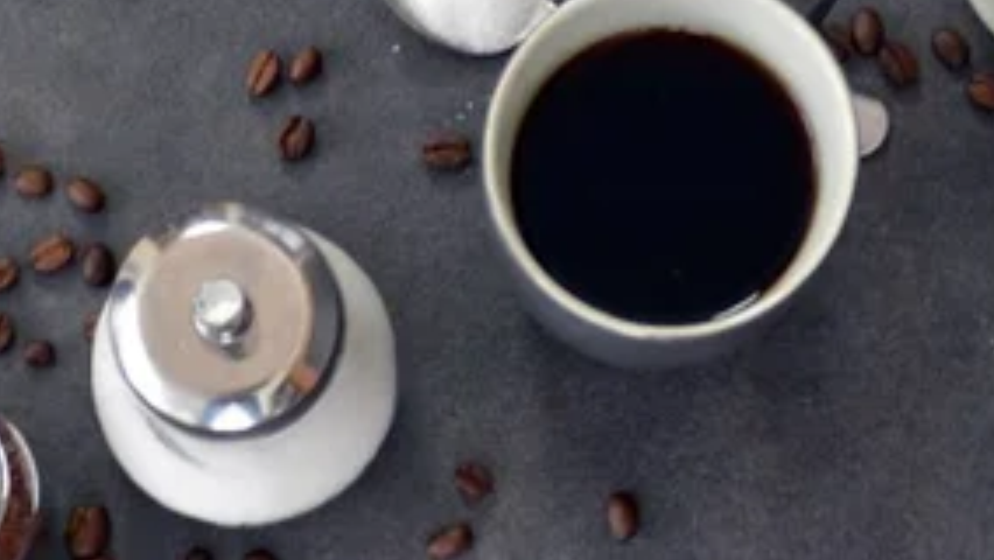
the white coffee mug located at (747, 36) z-depth:
84 centimetres.
depth reading for the black coffee in mug located at (663, 176):
86 centimetres.
depth of the jar lid:
83 centimetres.
measured depth of the spot at (316, 71):
93 centimetres.
the spot at (719, 204) distance from lens:
86 centimetres.
